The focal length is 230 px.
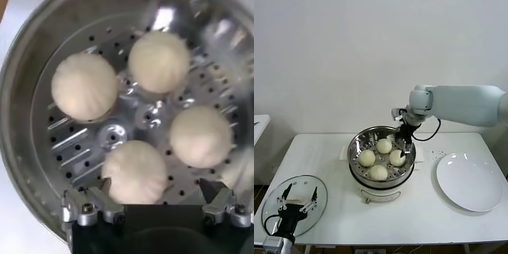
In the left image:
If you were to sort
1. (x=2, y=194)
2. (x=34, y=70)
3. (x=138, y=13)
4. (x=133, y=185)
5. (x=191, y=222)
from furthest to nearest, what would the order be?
(x=2, y=194) > (x=138, y=13) > (x=34, y=70) > (x=133, y=185) > (x=191, y=222)

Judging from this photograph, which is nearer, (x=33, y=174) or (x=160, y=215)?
(x=160, y=215)

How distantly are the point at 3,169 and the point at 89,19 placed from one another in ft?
0.955

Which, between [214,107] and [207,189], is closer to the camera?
[207,189]

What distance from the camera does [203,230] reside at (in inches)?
5.40

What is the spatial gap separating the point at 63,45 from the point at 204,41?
185 mm

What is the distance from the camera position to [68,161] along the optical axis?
286mm

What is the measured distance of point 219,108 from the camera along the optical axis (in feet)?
0.980

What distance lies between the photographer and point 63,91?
258mm

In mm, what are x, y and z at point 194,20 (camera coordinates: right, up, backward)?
(88, 138, -294)

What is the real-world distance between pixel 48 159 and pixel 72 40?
152 millimetres

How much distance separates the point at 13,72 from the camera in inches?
9.13

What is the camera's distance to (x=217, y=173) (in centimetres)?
29.1

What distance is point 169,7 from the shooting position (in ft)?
0.969

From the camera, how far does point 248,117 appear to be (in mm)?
291

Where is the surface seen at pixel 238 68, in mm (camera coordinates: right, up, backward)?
(145, 77, -289)

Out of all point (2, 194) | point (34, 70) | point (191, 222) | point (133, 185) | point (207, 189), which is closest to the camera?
point (191, 222)

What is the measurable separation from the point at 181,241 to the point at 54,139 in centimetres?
20.9

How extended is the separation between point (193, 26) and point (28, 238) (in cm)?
42.3

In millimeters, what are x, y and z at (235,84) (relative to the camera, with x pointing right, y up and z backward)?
(145, 57, -299)

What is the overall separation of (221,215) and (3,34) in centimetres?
47.8

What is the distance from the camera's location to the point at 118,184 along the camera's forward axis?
23.8cm
